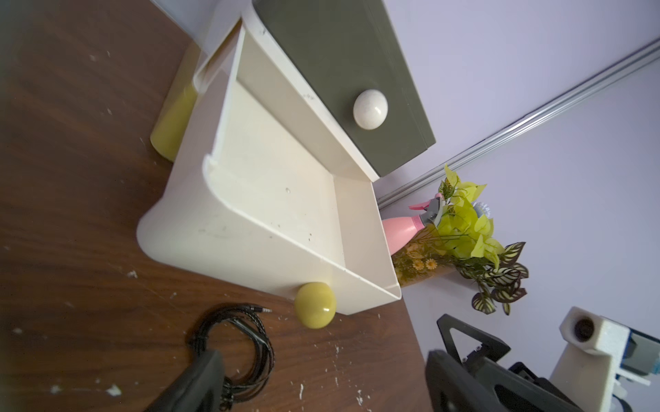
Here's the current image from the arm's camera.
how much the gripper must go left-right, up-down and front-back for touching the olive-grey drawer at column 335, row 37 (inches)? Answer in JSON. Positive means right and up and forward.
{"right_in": 0.1, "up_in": 4.9, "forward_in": 5.6}
